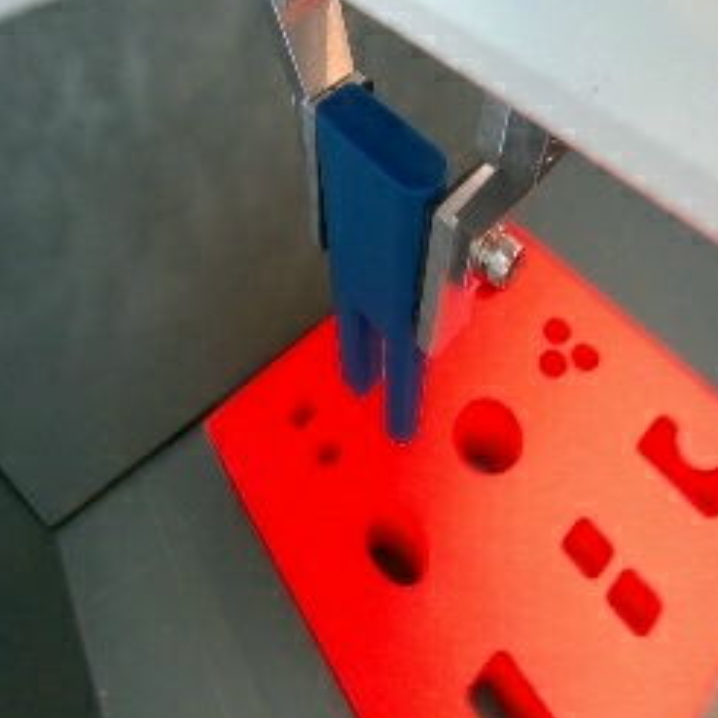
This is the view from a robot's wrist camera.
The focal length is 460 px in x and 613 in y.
Input: the depth at the red board at pixel [313, 544]? Give it in millimeters. No need to be exact. Tell me briefly.
Output: Maybe 225mm.
Input: How far away does the surface at [626, 468] sit from the point where this was shot? Give it in millimeters. No need to be exact. Tell me briefly.
Output: It's 237mm away.
Input: the surface at [561, 404] further from lens than the surface at [383, 124]
Yes or no?
Output: yes
Input: Along the viewing direction, how far away is the surface at [503, 372]? Give it in millimeters. No need to be exact. Tell me briefly.
Output: Its depth is about 269mm.
Input: What's the depth of the surface at [693, 412] in this frame? Give it in millimeters. No need to be exact. Tell me briefly.
Output: Somewhere near 251mm.
Input: Distance between the surface at [319, 687] and the red board at pixel [313, 544] please
Give it in millimeters. No need to be exact. Tell me briefly.
Output: It comes to 63mm.
Input: depth of the surface at [628, 529]
Give it in millimeters. No need to be exact. Tell me briefly.
Output: Roughly 222mm.
Input: For this image, determine the depth of the surface at [319, 687]. Give it in millimeters. No need to be exact. Tell me briefly.
Output: The camera is 239mm from the surface at [319, 687].
